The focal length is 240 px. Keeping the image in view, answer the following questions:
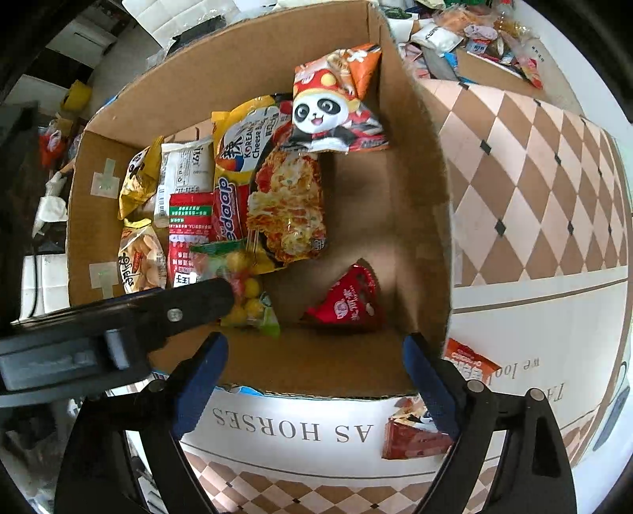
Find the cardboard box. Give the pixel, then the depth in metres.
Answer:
[419, 166], 0.124 metres

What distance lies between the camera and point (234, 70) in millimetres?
170

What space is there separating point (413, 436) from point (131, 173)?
45.7 centimetres

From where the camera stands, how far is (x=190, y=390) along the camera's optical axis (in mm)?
71

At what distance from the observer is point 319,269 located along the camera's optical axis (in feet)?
0.75

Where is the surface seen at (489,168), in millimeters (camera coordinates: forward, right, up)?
(196, 187, 108)

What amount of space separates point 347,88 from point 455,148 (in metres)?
0.14

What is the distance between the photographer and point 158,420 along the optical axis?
0.05m

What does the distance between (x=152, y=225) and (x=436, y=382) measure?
1.053ft

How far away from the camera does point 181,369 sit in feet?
0.26

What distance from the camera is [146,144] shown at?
0.26 m

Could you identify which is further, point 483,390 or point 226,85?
point 226,85

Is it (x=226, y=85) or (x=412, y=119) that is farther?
(x=226, y=85)

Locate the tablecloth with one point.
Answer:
(534, 336)

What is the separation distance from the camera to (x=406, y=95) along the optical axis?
0.369 ft

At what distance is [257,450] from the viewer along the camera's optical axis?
0.27 meters

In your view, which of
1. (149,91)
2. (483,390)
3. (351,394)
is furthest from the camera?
(149,91)

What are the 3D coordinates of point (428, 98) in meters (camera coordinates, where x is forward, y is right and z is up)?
(0.203, 0.127, 0.192)

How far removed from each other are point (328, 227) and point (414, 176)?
0.339 feet
